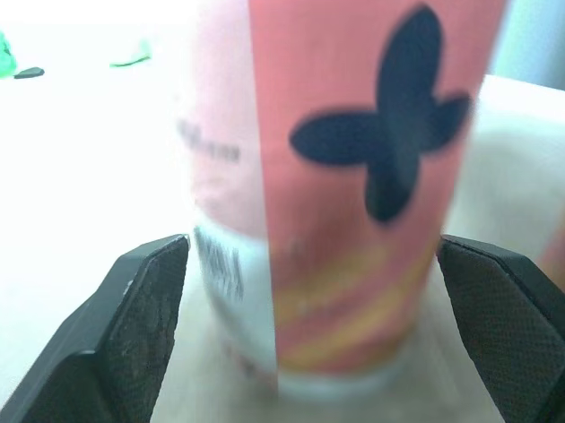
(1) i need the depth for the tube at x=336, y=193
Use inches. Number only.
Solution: 2.4
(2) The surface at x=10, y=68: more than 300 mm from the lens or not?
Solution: yes
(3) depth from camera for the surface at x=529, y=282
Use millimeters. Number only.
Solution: 66
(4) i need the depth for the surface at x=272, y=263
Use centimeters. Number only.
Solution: 6.8
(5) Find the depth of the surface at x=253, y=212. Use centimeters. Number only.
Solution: 6.5
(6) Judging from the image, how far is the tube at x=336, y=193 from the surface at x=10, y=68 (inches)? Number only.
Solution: 22.4
